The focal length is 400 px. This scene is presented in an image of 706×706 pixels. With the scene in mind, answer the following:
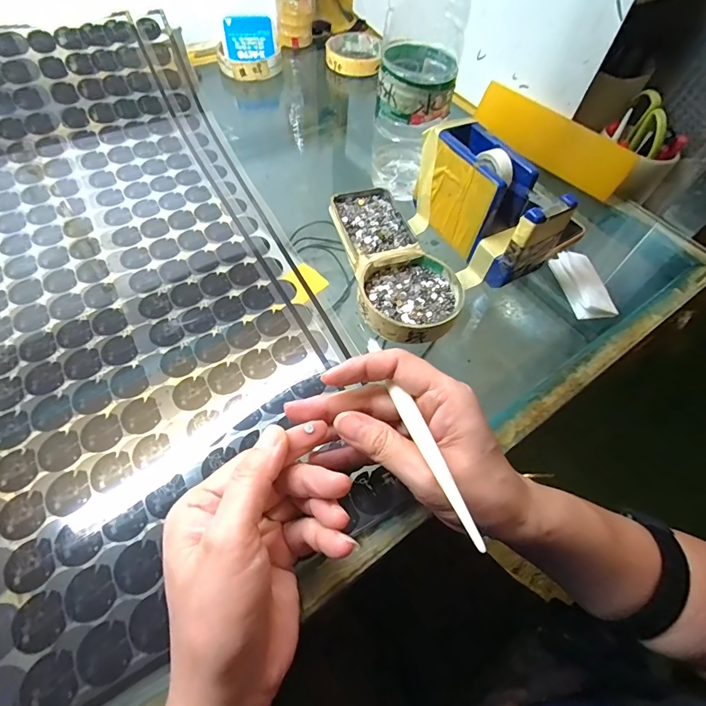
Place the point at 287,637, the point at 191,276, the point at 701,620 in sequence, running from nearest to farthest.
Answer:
the point at 287,637, the point at 701,620, the point at 191,276

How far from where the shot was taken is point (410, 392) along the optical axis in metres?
0.218

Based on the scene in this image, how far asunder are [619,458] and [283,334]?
1.544m

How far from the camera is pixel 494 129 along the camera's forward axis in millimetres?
490

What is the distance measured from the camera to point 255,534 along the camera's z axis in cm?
17.4

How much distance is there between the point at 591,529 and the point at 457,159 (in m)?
0.280

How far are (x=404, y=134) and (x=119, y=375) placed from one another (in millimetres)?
310

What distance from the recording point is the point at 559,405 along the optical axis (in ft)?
0.977

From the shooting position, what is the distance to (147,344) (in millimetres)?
296

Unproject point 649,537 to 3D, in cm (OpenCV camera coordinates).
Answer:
(18.7, 11.7, 25.0)

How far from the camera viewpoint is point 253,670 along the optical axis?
0.169 m

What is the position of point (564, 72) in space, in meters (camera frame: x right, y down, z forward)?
(0.223, -0.297, 0.420)

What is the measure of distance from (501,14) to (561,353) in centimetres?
40.9

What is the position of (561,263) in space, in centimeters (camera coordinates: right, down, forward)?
(19.1, -8.3, 36.5)

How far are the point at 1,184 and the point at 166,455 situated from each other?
0.336 metres

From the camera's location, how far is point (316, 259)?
0.599 meters

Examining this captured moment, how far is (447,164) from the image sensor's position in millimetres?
333

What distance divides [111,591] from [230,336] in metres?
0.171

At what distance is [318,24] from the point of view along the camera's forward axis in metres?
0.616

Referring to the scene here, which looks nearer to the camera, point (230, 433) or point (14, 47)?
point (230, 433)

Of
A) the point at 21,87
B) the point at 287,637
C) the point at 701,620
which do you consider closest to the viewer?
the point at 287,637

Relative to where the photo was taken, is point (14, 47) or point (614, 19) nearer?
point (614, 19)

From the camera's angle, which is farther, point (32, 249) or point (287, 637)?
point (32, 249)
